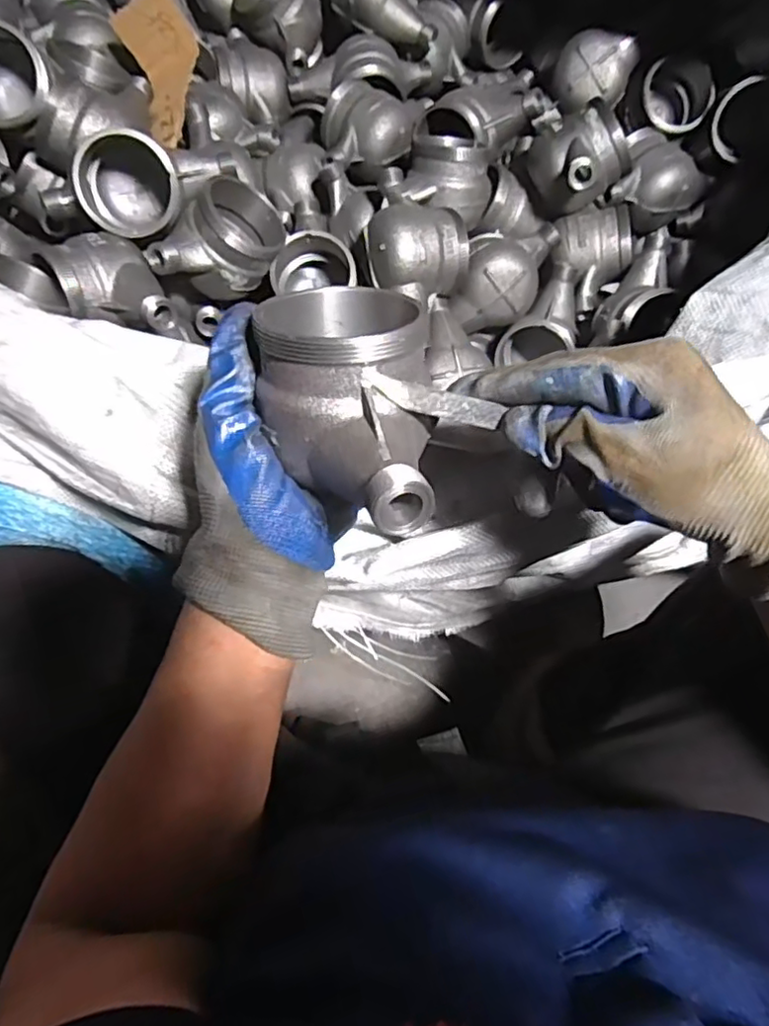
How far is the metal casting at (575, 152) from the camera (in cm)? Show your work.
Edge pixels: (524, 182), (623, 131)
True size ≈ 10.5 cm
Apparent size = √((623 - 524)² + (182 - 131)²) = 111 px
Focal length ≈ 620 px
Depth = focal length × true size / apparent size = 620 × 10.5 / 111 = 58.6 cm
